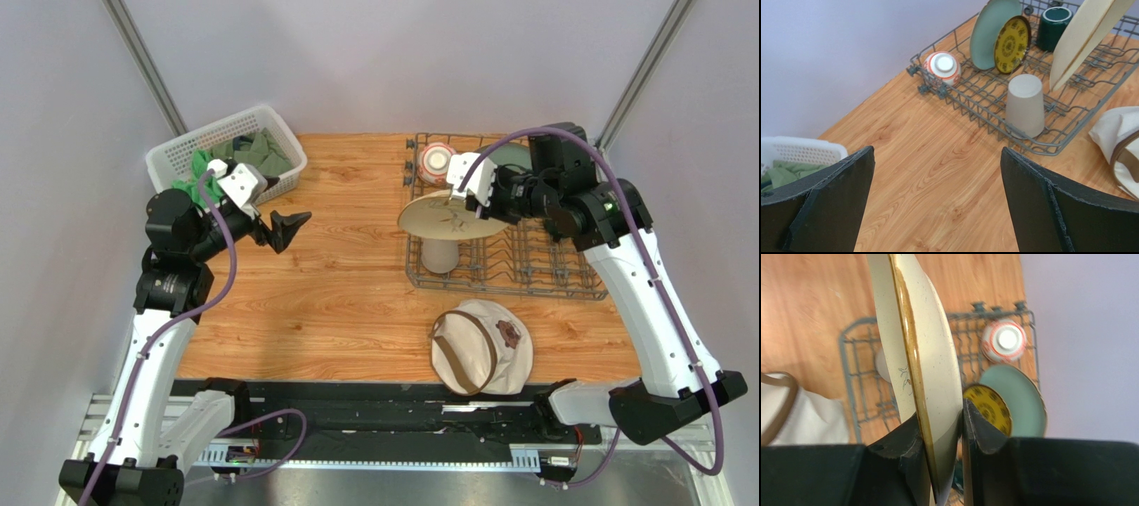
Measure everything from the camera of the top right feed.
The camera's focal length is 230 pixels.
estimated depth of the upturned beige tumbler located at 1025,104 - 43.5 cm
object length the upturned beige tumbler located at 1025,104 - 13.0 cm
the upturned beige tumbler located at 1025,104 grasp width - 7.1 cm
